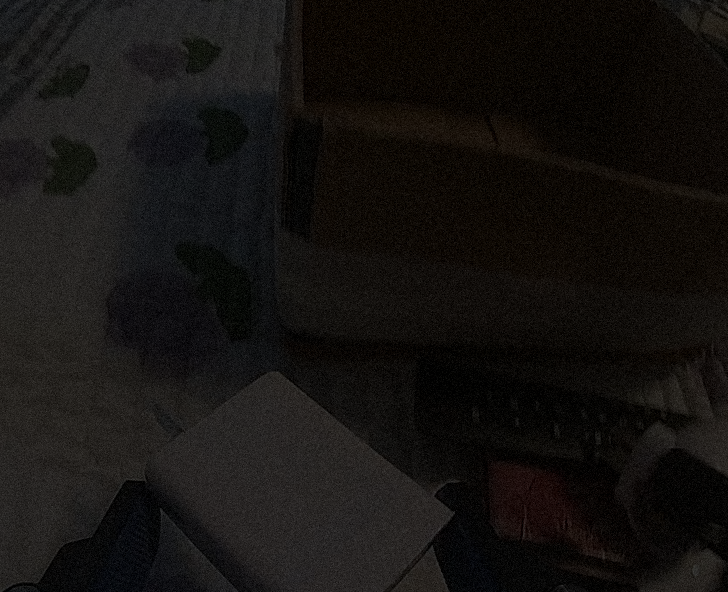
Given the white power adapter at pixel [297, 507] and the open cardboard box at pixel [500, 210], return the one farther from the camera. open cardboard box
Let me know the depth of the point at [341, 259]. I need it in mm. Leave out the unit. 160
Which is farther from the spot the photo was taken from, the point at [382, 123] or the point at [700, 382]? point at [382, 123]
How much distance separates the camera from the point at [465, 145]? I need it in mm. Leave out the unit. 130
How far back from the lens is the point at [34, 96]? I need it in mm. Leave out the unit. 254
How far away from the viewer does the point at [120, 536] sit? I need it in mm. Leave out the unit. 83
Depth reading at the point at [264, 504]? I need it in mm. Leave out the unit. 94
